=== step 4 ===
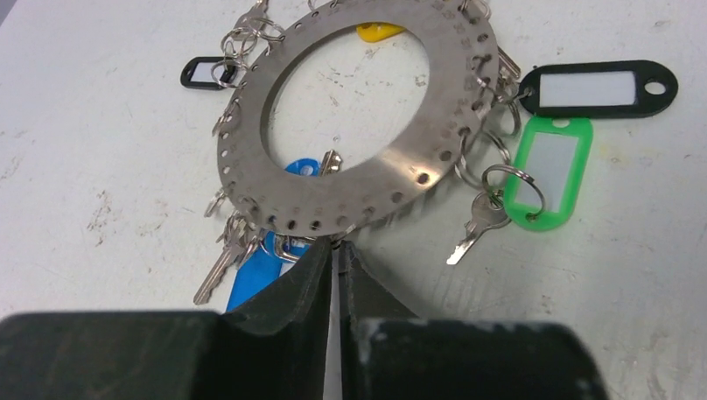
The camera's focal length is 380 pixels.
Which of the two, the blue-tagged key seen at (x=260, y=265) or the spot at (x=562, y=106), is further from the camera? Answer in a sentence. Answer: Comparing how far the blue-tagged key seen at (x=260, y=265) and the spot at (x=562, y=106) are from the camera, the farther is the blue-tagged key seen at (x=260, y=265).
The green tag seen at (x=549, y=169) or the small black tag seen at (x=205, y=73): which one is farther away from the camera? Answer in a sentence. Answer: Of the green tag seen at (x=549, y=169) and the small black tag seen at (x=205, y=73), the one farther from the camera is the small black tag.
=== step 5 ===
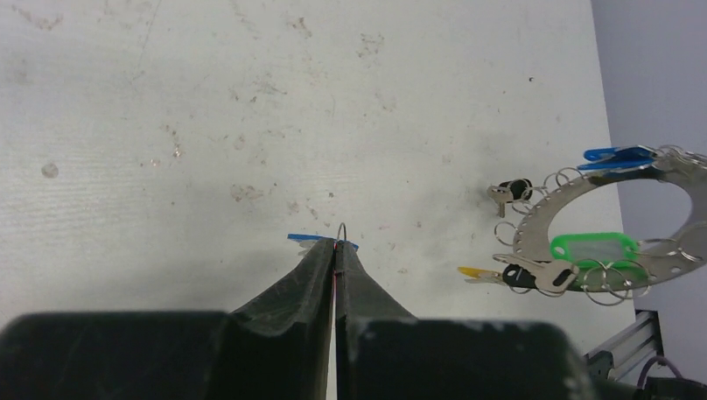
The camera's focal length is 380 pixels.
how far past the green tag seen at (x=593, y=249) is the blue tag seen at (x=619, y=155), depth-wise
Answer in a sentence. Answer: The depth offset of the blue tag seen at (x=619, y=155) relative to the green tag seen at (x=593, y=249) is 4.0 cm.
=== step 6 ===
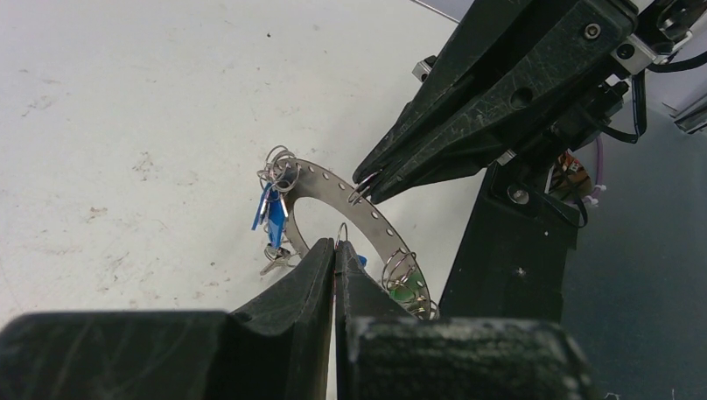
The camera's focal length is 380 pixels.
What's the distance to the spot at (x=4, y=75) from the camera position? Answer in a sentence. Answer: The range from the camera to the spot at (x=4, y=75) is 42.5 cm.
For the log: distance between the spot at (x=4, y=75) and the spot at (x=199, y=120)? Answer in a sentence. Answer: The spot at (x=4, y=75) and the spot at (x=199, y=120) sit about 22.0 cm from each other.
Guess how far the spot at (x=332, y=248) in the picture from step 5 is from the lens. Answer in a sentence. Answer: The spot at (x=332, y=248) in the picture from step 5 lies at roughly 14.1 cm from the camera.
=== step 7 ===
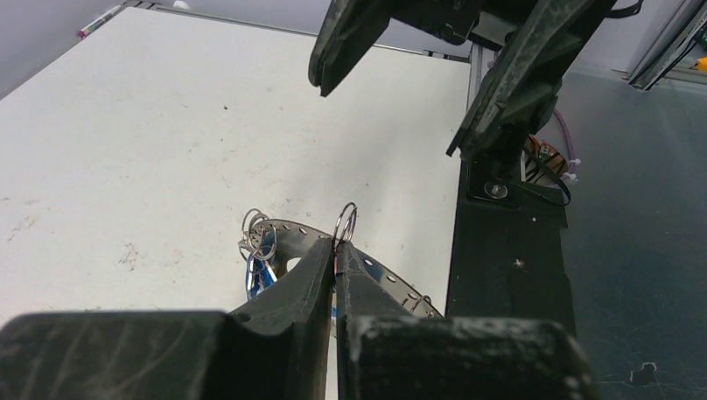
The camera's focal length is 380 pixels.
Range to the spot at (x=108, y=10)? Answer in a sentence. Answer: In camera coordinates, the spot at (x=108, y=10) has a depth of 77.6 cm.
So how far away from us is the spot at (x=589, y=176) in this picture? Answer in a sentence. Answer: In camera coordinates, the spot at (x=589, y=176) has a depth of 53.0 cm.
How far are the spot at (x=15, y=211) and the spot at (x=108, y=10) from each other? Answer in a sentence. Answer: The segment joining the spot at (x=15, y=211) and the spot at (x=108, y=10) has a length of 53.3 cm.
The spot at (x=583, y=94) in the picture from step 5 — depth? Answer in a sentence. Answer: As far as I can tell, the spot at (x=583, y=94) in the picture from step 5 is 58.0 cm from the camera.
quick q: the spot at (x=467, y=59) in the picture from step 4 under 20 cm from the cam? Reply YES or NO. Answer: YES
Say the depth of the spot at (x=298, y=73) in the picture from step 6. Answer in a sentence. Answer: The distance from the camera to the spot at (x=298, y=73) in the picture from step 6 is 52.3 cm.
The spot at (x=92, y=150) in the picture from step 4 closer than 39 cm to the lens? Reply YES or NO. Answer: YES
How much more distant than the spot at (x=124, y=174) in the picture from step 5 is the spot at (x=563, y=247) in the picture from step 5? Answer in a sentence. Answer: The depth offset of the spot at (x=563, y=247) in the picture from step 5 relative to the spot at (x=124, y=174) in the picture from step 5 is 4.2 cm.
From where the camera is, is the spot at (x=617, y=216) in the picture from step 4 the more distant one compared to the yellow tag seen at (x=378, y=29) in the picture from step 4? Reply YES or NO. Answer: NO
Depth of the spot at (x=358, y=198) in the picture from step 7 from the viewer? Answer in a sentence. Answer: The camera is separated from the spot at (x=358, y=198) in the picture from step 7 by 48.5 cm.
